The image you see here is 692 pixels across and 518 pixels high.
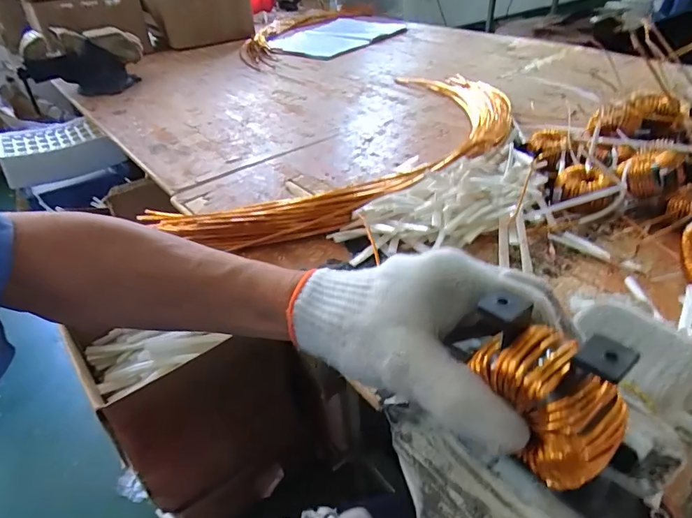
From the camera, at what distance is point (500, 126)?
80.2 cm

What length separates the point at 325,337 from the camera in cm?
25.4

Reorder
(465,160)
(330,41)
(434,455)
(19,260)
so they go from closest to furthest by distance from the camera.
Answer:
(434,455)
(19,260)
(465,160)
(330,41)

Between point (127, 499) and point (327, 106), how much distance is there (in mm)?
1110

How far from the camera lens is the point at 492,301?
213 millimetres

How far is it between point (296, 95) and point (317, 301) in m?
0.974

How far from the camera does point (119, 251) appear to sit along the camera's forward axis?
29.9 centimetres

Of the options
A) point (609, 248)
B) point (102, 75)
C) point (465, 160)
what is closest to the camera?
point (609, 248)

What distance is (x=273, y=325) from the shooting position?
11.30 inches

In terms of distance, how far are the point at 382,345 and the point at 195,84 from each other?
130.1cm

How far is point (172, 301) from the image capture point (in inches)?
11.68

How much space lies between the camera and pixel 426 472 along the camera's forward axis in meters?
0.225

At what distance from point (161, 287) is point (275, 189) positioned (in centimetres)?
45.0

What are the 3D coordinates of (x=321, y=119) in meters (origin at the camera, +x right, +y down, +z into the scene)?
(-0.054, -0.303, 0.958)

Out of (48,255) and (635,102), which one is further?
(635,102)

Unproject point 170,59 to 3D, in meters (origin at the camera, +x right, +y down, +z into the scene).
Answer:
(-0.608, -0.693, 1.540)

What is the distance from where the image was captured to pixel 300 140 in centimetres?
87.4

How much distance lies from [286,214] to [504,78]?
81.6 centimetres

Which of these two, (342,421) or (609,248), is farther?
(342,421)

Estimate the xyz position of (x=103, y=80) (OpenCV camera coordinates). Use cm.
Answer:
(-65.5, -48.3, 119.9)

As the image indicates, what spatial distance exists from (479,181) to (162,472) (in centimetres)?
77.5

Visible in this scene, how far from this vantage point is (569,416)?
0.185 metres

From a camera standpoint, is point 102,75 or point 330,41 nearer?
point 102,75
